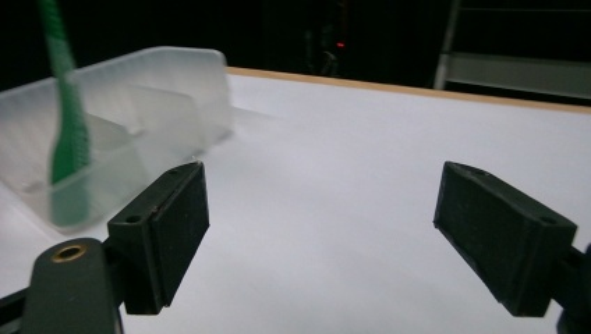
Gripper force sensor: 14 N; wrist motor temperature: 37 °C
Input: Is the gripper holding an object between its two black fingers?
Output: No, the space between the fingers is empty.
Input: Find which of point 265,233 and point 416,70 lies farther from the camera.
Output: Point 416,70
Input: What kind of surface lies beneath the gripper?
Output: It is a flat, white tabletop.
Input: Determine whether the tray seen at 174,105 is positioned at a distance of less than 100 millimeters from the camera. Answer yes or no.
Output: No
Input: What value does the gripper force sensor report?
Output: 14 N
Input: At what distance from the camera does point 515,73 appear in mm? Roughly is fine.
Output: Approximately 1411 millimeters
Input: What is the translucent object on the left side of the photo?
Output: It is a plastic container with internal dividers.
